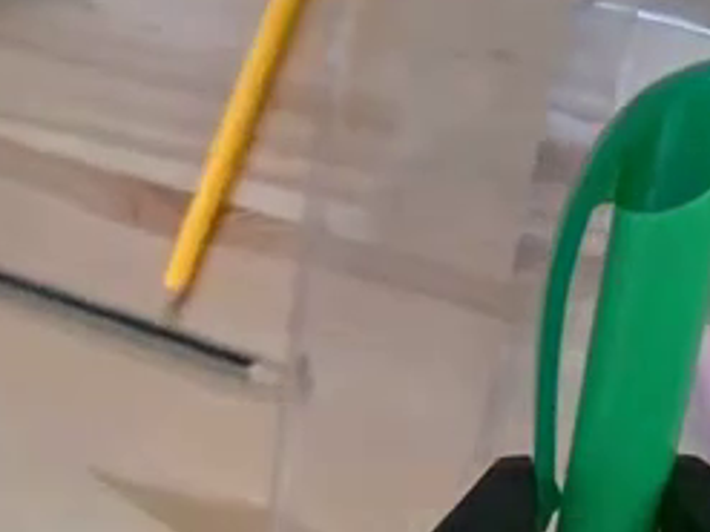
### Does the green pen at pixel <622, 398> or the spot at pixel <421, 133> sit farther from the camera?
The spot at pixel <421, 133>.

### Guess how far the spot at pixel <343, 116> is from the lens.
Roughly 10.3 inches.

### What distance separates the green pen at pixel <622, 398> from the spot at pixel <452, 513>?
Roughly 0.9 inches.

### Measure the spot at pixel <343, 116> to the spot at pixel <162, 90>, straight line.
Roughly 2.4 inches.

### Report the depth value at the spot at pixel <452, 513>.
Roughly 3.4 inches.

